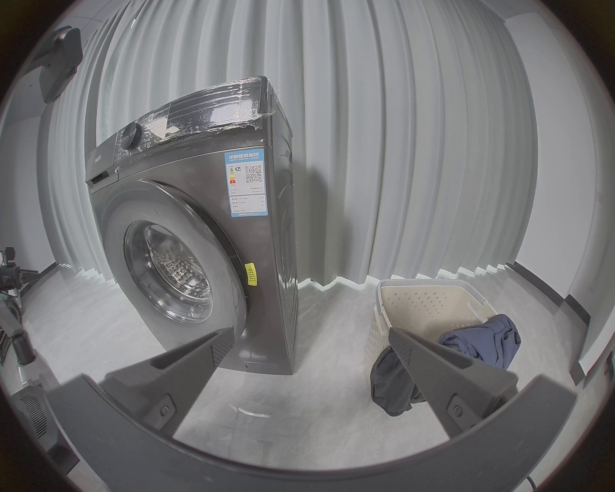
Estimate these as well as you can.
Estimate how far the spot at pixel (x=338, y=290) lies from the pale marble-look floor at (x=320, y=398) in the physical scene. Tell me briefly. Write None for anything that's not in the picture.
Roughly 63.0 cm in a straight line.
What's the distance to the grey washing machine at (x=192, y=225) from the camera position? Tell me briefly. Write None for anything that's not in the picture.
Close to 24.2 cm.
